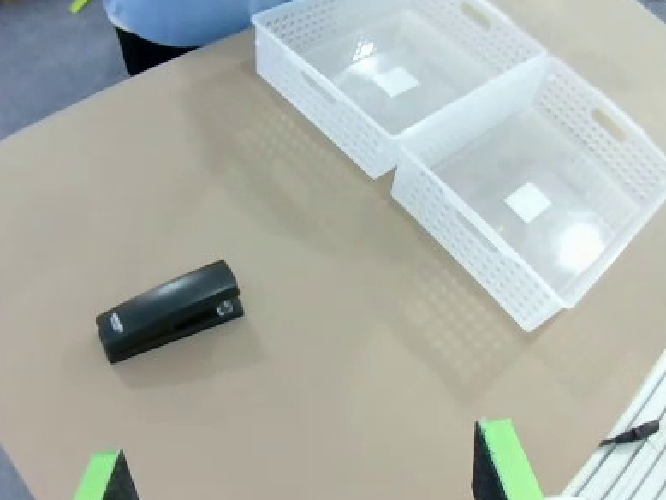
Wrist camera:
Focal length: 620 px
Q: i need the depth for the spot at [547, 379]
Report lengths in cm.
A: Roughly 54.6 cm.
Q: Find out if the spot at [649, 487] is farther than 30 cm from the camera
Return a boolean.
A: true
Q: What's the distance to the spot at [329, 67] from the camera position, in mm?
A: The spot at [329, 67] sits about 709 mm away.
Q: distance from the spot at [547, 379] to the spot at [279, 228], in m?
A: They're about 0.286 m apart.
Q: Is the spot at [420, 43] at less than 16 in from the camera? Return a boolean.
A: false
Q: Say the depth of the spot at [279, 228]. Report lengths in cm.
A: Its depth is about 57.6 cm.
